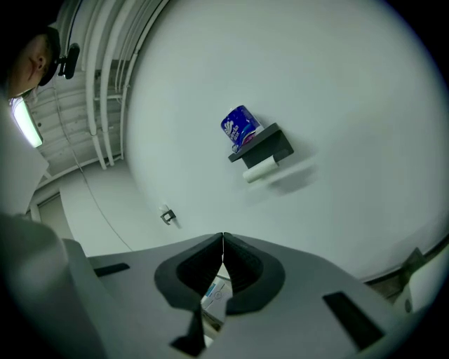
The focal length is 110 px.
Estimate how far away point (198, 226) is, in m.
0.82
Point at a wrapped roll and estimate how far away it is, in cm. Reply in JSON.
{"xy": [240, 127], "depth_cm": 26.8}
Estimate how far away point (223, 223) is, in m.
0.62
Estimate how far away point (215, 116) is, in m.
0.40
